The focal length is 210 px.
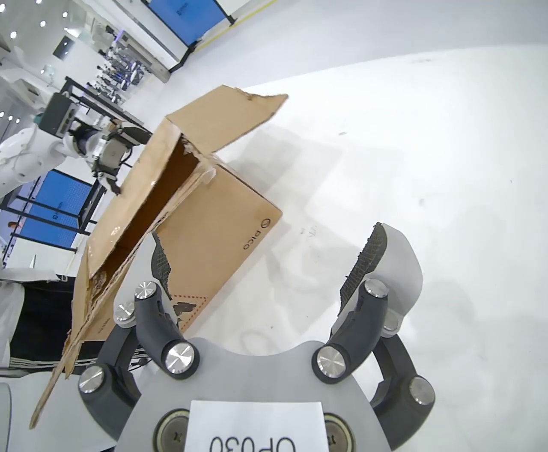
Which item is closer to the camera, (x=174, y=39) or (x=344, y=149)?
(x=344, y=149)

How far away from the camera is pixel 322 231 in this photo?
0.288 meters

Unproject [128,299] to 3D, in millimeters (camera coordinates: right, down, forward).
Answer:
(-56, 33, 88)

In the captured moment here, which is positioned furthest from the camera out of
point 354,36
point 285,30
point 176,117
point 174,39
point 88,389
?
point 174,39

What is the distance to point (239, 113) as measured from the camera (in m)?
0.284

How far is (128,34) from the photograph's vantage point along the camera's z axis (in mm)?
3309

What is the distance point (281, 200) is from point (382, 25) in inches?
63.97

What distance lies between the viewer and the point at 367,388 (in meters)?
0.197

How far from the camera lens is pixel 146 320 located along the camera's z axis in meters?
0.078

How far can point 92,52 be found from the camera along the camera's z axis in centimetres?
398.6

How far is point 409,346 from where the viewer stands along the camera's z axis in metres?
0.187

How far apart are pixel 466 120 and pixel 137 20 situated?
16.353ft

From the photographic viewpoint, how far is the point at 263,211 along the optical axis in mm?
318

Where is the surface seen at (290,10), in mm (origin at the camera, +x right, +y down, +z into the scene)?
(342, -2255, 2001)

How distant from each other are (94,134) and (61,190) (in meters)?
3.416

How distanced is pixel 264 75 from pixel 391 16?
1.049m

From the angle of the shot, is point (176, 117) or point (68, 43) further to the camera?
point (68, 43)

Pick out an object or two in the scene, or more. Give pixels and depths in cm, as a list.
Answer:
- worktop (428, 170): 22.6 cm
